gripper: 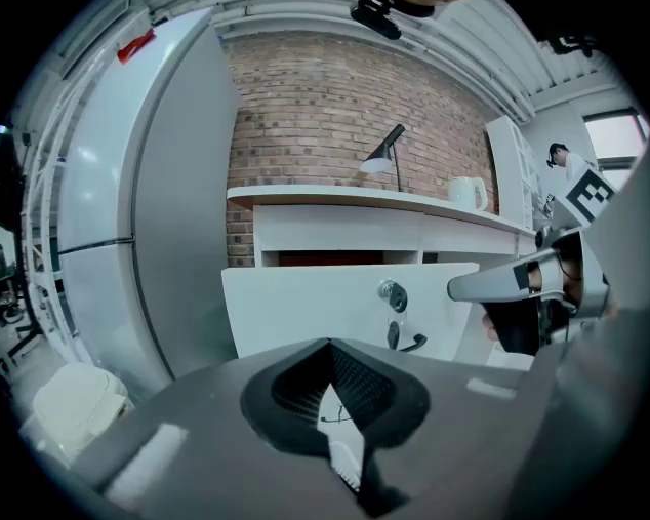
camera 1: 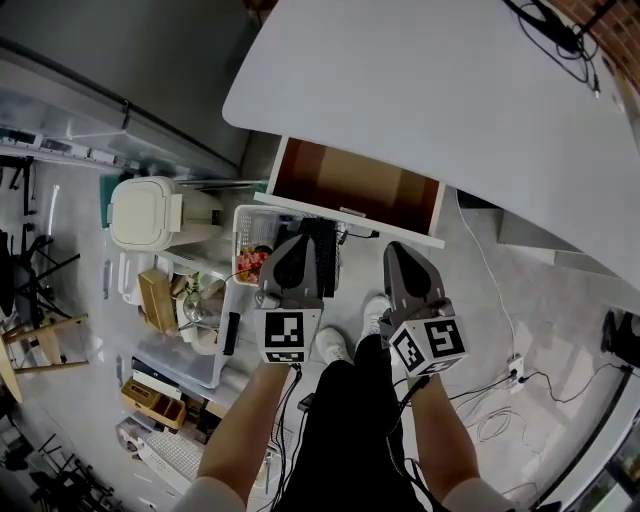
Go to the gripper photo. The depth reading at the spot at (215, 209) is 55.7 centimetres.
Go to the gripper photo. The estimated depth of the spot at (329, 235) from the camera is 26.0 centimetres.
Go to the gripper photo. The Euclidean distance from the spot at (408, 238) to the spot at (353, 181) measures 61.8 centimetres.
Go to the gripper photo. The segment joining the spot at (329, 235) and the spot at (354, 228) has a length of 4.5 centimetres.
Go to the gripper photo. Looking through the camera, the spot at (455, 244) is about 29.9 centimetres away.
